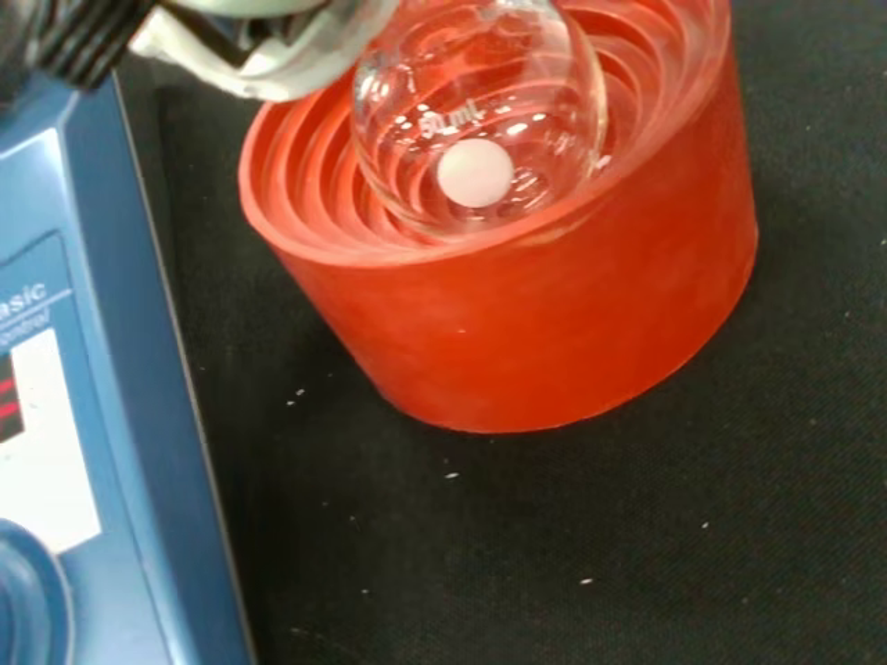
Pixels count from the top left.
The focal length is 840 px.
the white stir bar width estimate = 13 mm
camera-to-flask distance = 147 mm
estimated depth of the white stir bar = 146 mm
